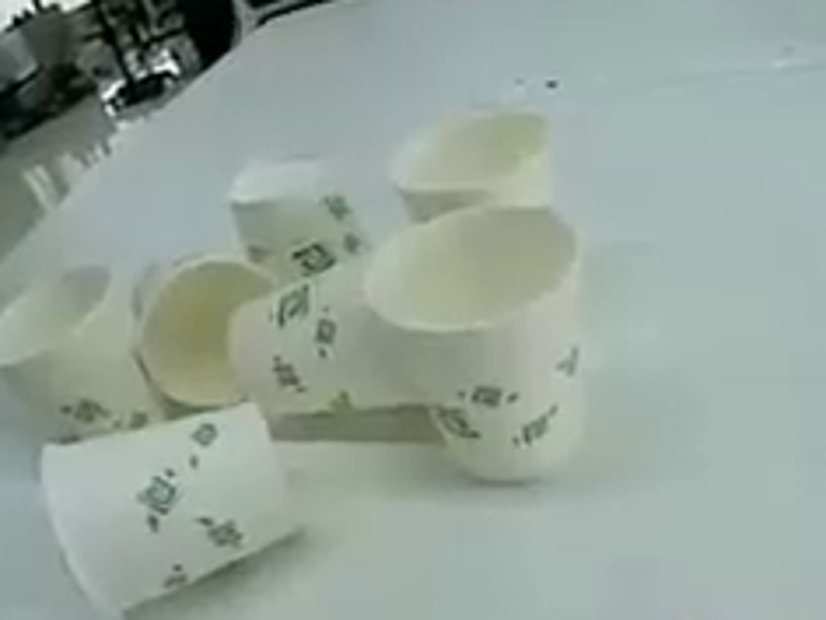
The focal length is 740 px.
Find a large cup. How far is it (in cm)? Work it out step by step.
Pixel: (295, 218)
Edge pixels: (244, 238), (340, 194)
Size in the image = sqrt((340 - 244)^2 + (238 - 194)^2) = 106 px
True size: about 5.1 cm
Distance = focal length * true size / size in the image = 740 * 5.1 / 106 = 35.6 cm
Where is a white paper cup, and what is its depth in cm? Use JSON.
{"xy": [169, 502], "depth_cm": 24.5}
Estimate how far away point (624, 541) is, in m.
0.227
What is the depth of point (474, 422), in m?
0.247
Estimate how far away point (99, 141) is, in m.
4.017
